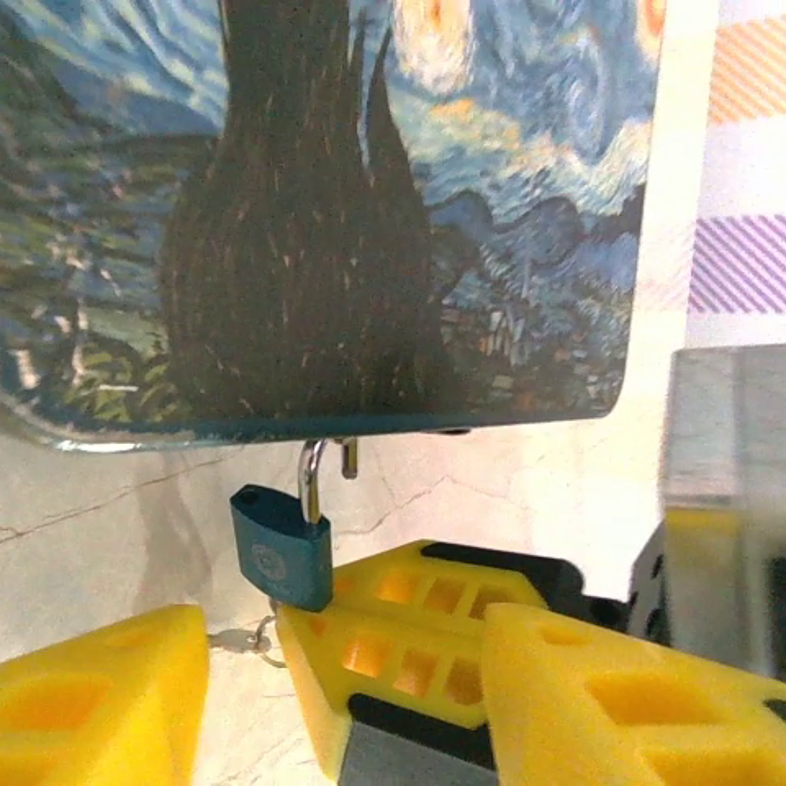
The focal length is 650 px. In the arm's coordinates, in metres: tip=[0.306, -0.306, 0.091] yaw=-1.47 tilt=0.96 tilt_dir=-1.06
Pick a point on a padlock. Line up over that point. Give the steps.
Padlock: at (279, 547)
Going straight down, the gripper lands at: (71, 538)
Offset right in the picture ≈ 0.032 m
Offset up in the picture ≈ -0.004 m
Picture right, in the arm's axes = (cos(yaw), sin(yaw)) = (cos(-1.47), sin(-1.47)) = (0.101, -0.995)
Picture up, in the arm's axes = (-sin(yaw), cos(yaw)) = (0.995, 0.101)
Move = offset right × picture right + offset up × picture up = 0.032 × (0.101, -0.995) + (-0.004) × (0.995, 0.101) = (-0.001, -0.032) m
Target = tip + move = (0.306, -0.306) + (-0.001, -0.032) = (0.305, -0.338) m
Distance to move = √((-0.001)² + (-0.032)²) = 0.032 m
Lined up before the move (within 0.02 m)? 0.032 ≥ 0.02, so no
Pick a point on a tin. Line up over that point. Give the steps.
Tin: at (300, 213)
Going straight down, the gripper lands at: (71, 538)
Offset right in the picture ≈ -0.012 m (measured in the arm's xy plane; from this camera angle, the point appears right of the landing spot)
Offset up in the picture ≈ 0.058 m
Picture right, in the arm's axes = (cos(yaw), sin(yaw)) = (cos(-1.47), sin(-1.47)) = (0.101, -0.995)
Picture up, in the arm's axes = (-sin(yaw), cos(yaw)) = (0.995, 0.101)
Move = offset right × picture right + offset up × picture up = -0.012 × (0.101, -0.995) + 0.058 × (0.995, 0.101) = (0.056, 0.018) m
Target = tip + move = (0.306, -0.306) + (0.056, 0.018) = (0.362, -0.288) m
Distance to move = √(0.056² + 0.018²) = 0.059 m
Lined up before the move (within 0.02 m)? 0.059 ≥ 0.02, so no
